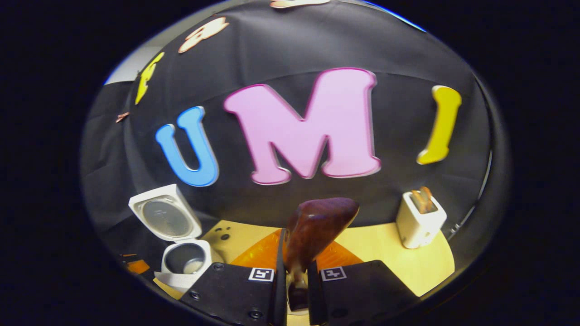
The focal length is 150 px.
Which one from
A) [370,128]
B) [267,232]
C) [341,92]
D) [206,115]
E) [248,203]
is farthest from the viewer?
[267,232]

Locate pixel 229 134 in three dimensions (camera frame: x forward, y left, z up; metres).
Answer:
(0.348, 0.160, 0.096)

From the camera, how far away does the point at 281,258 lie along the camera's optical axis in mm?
84

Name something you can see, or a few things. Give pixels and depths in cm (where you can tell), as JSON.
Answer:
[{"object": "table", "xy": [408, 267]}, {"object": "chopstick holder", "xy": [419, 224]}, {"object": "wooden spoon", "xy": [317, 226], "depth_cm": 6.4}, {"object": "rice cooker", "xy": [183, 260]}]

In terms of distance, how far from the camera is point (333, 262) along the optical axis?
0.249ft

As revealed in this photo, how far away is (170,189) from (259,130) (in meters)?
0.31

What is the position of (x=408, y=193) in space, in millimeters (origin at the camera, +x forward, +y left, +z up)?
(385, -418, -104)

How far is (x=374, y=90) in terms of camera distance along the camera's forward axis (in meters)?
0.25

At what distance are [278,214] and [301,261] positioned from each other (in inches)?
18.88

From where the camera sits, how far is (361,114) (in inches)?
10.93

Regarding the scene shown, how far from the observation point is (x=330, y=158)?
347 mm

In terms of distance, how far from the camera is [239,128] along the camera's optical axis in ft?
1.10

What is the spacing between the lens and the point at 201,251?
34.7 cm

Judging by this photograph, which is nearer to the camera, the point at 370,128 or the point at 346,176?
the point at 370,128

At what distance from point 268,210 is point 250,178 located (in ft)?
0.58

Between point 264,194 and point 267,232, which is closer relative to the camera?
point 264,194

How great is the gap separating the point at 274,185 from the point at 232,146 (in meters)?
0.17

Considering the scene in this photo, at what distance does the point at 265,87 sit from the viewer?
27.3 cm
